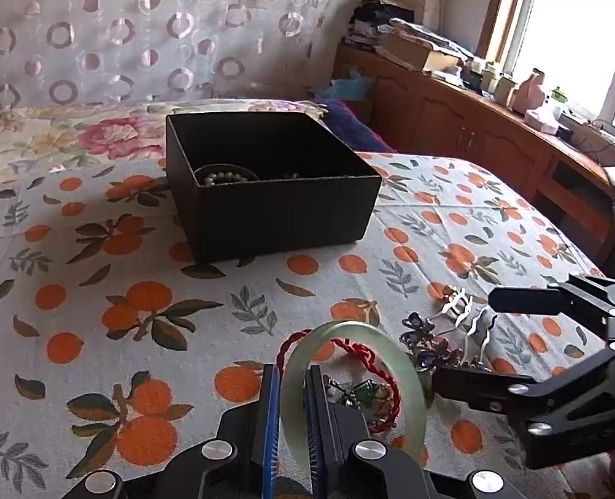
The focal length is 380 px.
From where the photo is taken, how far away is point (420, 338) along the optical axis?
8.56 inches

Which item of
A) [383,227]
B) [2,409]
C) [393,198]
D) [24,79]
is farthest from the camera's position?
[24,79]

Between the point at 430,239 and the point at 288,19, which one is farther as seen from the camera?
the point at 288,19

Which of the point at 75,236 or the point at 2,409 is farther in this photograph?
the point at 75,236

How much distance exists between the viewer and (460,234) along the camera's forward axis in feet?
1.083

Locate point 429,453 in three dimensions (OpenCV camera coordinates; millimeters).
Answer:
(61, 97, 157)

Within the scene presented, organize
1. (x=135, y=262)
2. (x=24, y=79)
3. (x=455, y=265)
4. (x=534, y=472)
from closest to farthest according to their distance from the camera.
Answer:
(x=534, y=472)
(x=135, y=262)
(x=455, y=265)
(x=24, y=79)

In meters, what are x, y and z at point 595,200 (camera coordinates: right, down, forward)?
(1.051, -0.204, 1.078)

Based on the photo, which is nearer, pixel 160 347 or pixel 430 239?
pixel 160 347

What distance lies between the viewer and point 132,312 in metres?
0.190

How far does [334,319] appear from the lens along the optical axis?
0.712 feet

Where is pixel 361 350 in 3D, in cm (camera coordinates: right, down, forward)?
(3.0, 5.4, 19.7)

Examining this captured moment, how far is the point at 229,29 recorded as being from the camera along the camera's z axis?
1.789 meters

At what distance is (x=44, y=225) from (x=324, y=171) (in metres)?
0.226

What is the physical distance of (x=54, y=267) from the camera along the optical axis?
0.662 ft

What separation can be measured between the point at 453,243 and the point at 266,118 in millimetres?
196

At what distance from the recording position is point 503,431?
17.2 centimetres

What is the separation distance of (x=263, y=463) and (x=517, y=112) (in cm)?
181.4

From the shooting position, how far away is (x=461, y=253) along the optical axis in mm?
304

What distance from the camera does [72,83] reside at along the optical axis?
1.559 meters

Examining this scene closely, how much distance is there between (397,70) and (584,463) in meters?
1.937

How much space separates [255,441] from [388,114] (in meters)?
1.995

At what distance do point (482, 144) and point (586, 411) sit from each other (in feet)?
4.978
